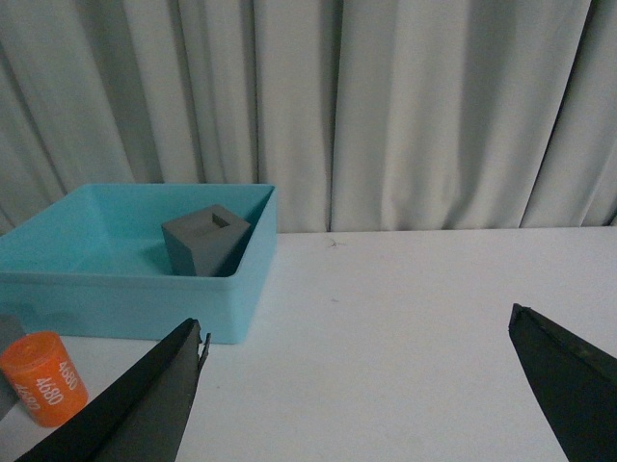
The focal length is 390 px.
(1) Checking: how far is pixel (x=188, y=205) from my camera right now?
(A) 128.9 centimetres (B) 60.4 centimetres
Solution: B
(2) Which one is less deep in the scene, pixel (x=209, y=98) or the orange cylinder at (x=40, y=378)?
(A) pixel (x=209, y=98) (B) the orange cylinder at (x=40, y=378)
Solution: B
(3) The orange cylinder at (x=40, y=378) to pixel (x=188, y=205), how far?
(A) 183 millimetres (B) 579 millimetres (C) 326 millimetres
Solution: C
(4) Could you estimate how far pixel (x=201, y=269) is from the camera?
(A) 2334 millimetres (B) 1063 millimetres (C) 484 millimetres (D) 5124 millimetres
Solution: C
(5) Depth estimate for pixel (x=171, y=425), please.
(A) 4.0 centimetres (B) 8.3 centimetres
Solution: B
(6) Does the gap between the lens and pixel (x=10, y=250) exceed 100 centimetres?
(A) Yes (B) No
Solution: B
